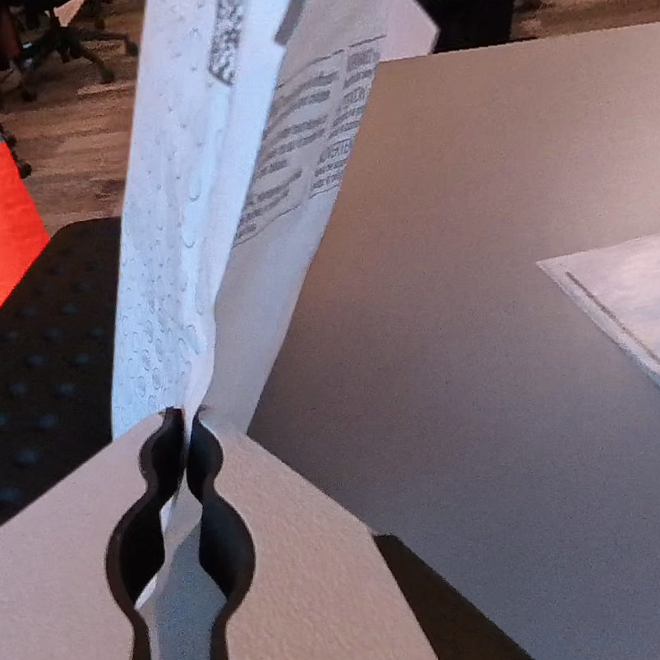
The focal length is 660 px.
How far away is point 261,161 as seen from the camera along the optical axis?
12.1 centimetres

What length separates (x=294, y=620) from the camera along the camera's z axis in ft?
0.254

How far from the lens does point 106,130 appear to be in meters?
2.823

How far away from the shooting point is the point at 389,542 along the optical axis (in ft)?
0.307

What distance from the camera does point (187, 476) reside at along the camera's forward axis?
0.123 meters

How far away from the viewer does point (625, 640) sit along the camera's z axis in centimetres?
20.1

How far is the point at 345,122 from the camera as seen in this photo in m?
0.141

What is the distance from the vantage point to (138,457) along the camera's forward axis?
0.108m

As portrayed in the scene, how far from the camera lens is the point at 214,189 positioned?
0.123 m
